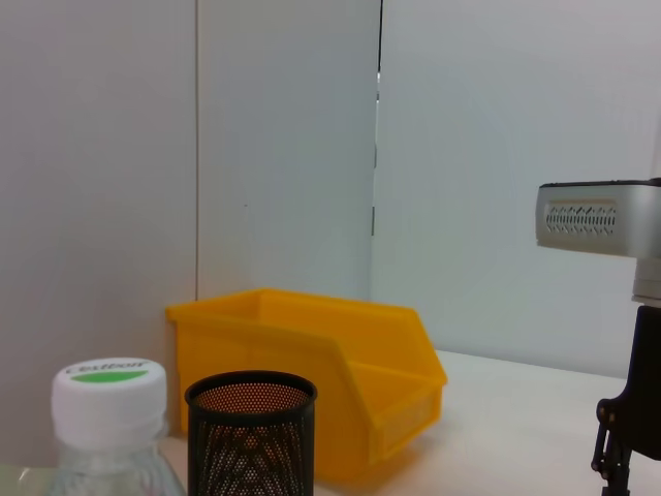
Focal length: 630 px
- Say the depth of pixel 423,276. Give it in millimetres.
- ~915 millimetres
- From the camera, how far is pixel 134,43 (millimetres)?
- ~504 millimetres
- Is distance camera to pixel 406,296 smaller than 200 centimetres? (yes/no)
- yes
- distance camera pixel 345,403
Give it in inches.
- ~18.5 inches
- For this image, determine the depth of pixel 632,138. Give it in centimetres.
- ~77.3 centimetres
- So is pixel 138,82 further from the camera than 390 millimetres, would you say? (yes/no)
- yes
